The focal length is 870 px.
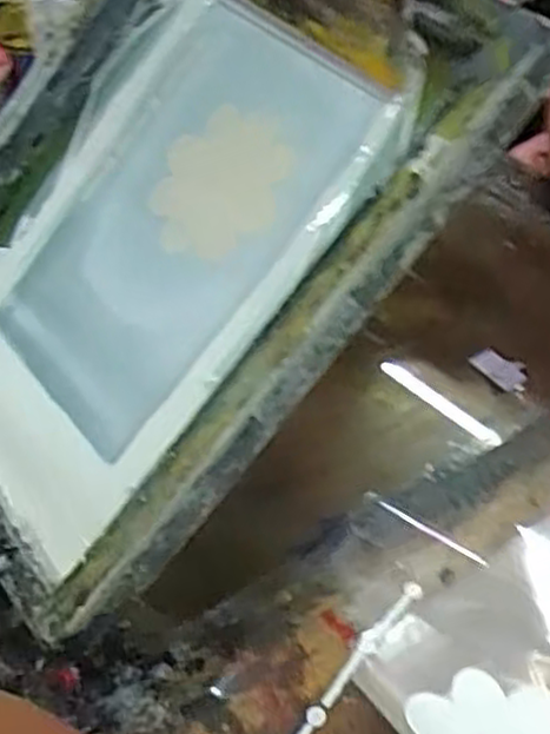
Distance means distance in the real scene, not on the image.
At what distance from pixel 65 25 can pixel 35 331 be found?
10.13 inches

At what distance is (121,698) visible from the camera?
54.4 cm

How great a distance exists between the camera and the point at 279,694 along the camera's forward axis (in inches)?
21.51

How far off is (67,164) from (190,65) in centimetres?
12.9

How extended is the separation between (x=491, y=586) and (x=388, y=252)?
0.242 meters

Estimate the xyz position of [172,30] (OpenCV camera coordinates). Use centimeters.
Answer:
(-7.9, -25.6, 68.0)

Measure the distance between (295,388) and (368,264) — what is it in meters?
0.082

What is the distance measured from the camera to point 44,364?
656 mm

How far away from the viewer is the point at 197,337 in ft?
1.875

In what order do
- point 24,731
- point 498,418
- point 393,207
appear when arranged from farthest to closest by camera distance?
point 498,418 → point 393,207 → point 24,731

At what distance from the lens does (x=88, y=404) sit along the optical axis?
0.617 meters

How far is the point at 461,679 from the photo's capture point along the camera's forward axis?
1.732ft

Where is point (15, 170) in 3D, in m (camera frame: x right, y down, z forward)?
(-0.208, -0.157, 0.699)

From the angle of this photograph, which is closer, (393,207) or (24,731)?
(24,731)

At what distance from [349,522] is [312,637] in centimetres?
8.8

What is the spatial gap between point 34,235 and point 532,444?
0.433 meters

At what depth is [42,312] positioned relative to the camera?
0.663m

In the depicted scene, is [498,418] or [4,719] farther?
[498,418]

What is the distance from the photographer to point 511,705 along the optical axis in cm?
51.7

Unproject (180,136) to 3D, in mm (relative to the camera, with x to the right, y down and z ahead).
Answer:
(-70, -168, 650)

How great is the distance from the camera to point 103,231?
0.644m

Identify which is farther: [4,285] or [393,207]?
[4,285]

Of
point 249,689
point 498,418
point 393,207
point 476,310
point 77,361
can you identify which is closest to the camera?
point 393,207
